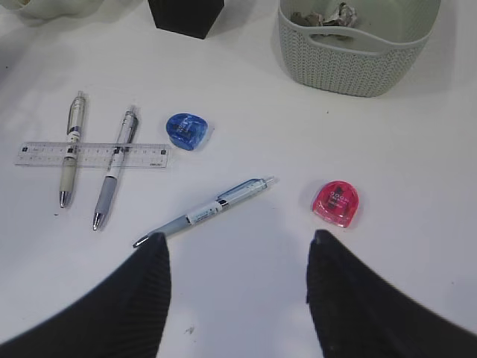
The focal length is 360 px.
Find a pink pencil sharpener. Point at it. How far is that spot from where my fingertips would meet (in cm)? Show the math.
Where the fingertips would meet: pixel (236, 242), depth ≈ 12.1 cm
Pink pencil sharpener: pixel (337, 203), depth ≈ 33.8 cm
Forward = object depth − fingertip depth = 33.8 − 12.1 = 21.7 cm
Right of the fingertips ≈ 9.1 cm
Down from the fingertips ≈ 1.0 cm
Distance = √(forward² + right² + down²) = √(21.7² + 9.1² + 1.0²) = 23.6 cm
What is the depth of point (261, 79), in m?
0.44
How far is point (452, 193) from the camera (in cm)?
35.1
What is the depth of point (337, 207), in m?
0.34
